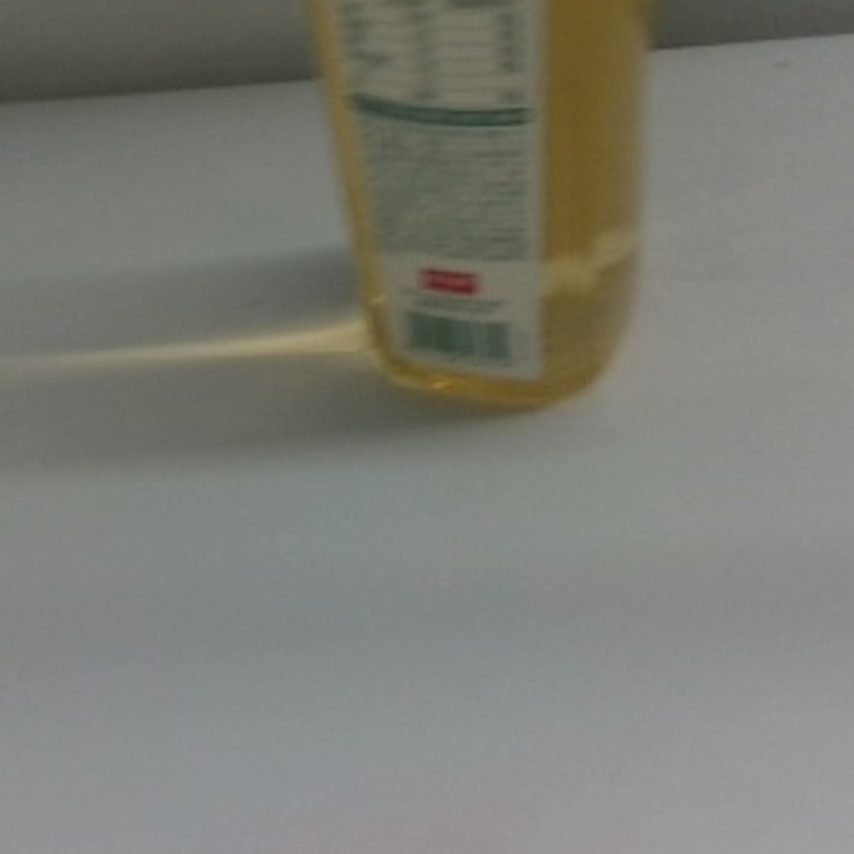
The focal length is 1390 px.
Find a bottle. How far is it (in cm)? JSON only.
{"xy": [482, 1], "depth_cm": 24.7}
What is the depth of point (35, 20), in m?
0.439
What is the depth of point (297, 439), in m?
0.329
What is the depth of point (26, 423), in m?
0.346
